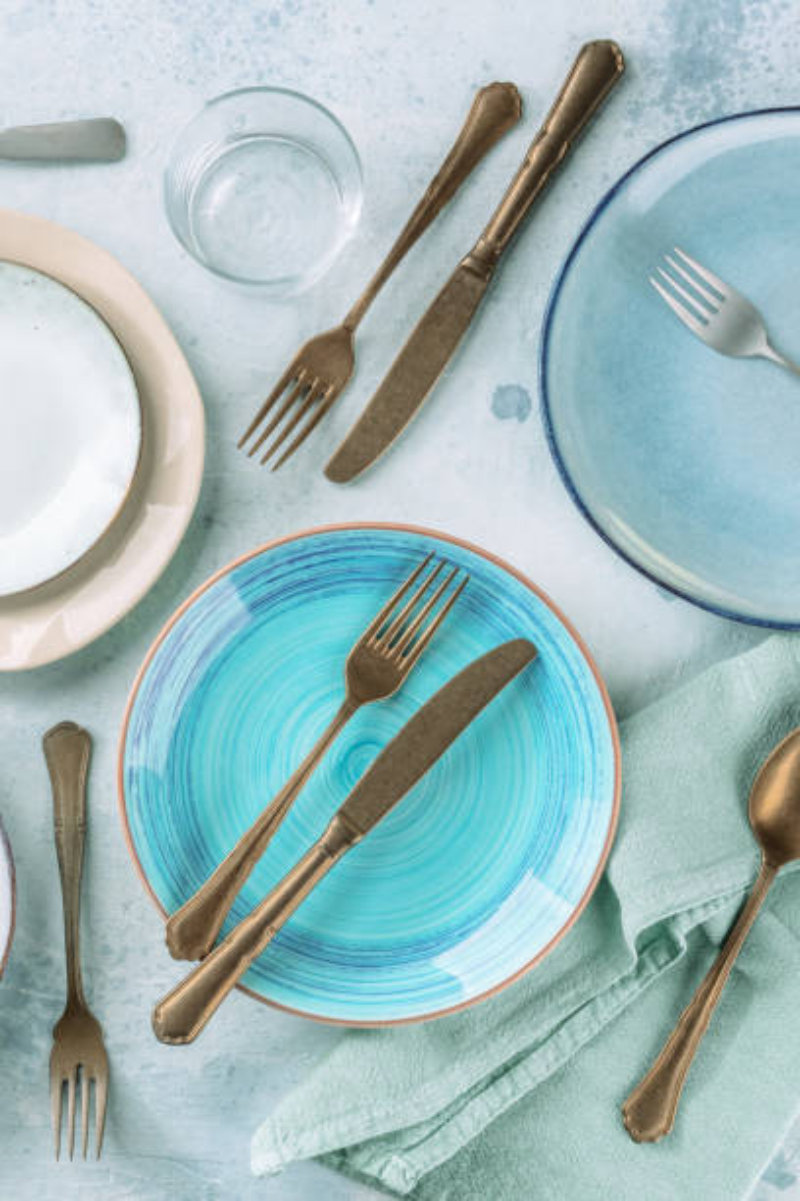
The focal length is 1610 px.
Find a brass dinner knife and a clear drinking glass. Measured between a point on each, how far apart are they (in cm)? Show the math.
Brass dinner knife: at (475, 269), depth ≈ 71.9 cm
Clear drinking glass: at (265, 189), depth ≈ 74.2 cm
Difference across the image ≈ 10.4 cm
Depth difference = 74.2 - 71.9 = 2.3 cm
Total distance = sqrt(difference across the image^2 + depth difference^2) = sqrt(10.4^2 + 2.3^2) = 10.7 cm
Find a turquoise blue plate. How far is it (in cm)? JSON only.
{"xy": [438, 840], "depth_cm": 71.8}
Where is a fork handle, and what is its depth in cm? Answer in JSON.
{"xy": [69, 831], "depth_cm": 73.3}
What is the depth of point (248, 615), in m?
0.705
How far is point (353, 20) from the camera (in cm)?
72.9
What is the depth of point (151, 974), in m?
0.740
